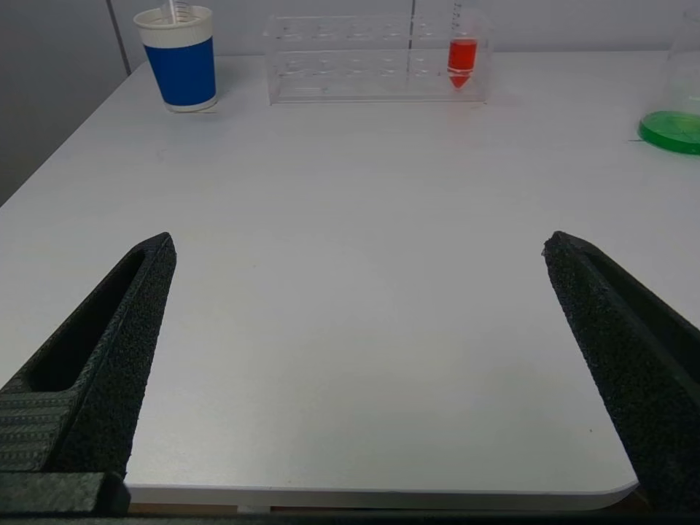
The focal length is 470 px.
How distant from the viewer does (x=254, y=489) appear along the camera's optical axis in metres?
0.211

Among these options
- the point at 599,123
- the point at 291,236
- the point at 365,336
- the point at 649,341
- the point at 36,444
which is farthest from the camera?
the point at 599,123

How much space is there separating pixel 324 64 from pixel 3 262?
369mm

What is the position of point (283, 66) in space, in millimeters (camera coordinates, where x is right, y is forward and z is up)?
(-76, 523, 220)

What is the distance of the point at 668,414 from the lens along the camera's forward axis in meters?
0.079

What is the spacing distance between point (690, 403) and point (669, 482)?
0.015 meters

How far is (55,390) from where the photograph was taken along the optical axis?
75mm

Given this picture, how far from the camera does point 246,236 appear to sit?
0.348 meters

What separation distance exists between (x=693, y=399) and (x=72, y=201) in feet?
1.405

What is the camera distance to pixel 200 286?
1.009 ft

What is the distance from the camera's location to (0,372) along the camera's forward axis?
10.07 inches

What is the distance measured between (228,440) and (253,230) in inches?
6.58

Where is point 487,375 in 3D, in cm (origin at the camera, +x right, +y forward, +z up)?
(7.4, 25.8, -6.1)

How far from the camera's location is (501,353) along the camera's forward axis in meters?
0.269

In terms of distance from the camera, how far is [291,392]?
0.249 meters

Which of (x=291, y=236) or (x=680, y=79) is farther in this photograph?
(x=680, y=79)

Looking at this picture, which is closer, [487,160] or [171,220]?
[171,220]

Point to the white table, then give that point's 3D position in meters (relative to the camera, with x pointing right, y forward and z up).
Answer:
(330, 307), at (-0.012, 0.295, -0.028)
